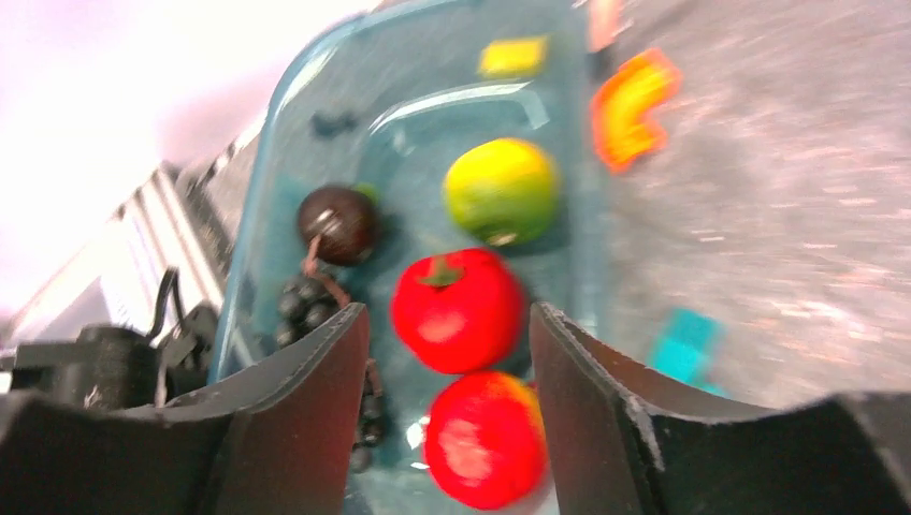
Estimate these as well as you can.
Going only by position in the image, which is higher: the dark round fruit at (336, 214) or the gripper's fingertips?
the dark round fruit at (336, 214)
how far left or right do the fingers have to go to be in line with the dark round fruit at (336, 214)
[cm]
8.4 to the left
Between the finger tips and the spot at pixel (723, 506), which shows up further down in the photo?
the spot at pixel (723, 506)
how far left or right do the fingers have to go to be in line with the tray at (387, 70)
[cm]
5.5 to the left
